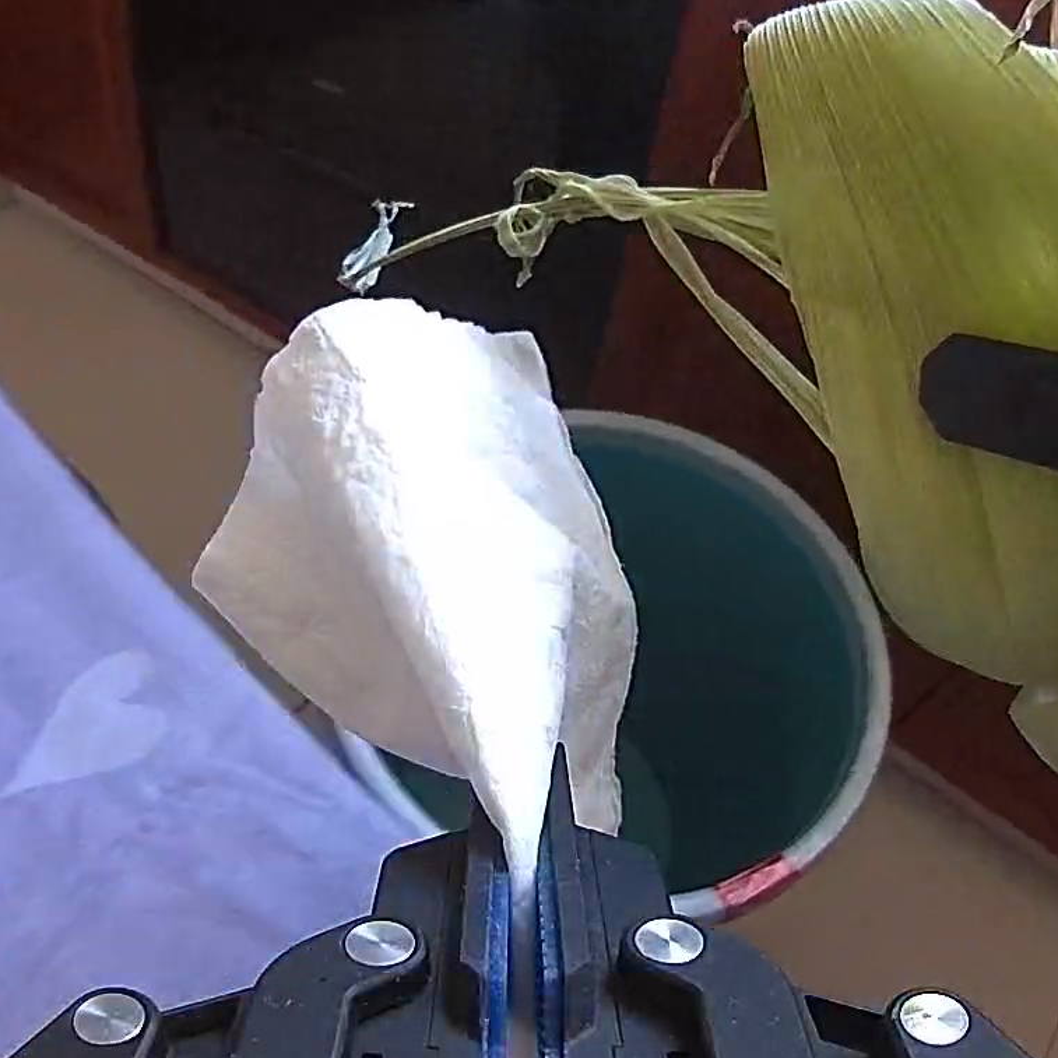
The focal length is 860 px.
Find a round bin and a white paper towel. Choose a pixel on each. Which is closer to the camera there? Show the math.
Round bin: at (761, 661), depth ≈ 42.6 cm
White paper towel: at (425, 549), depth ≈ 11.3 cm
Comparison: 11.3 < 42.6
Closer to the camera: white paper towel
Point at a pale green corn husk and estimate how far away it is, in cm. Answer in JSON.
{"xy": [984, 284], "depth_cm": 12.0}
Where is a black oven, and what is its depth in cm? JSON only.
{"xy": [397, 32], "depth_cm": 54.2}
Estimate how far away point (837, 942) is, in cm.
68.2
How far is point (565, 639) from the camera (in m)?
0.12
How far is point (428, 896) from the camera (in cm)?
8.9
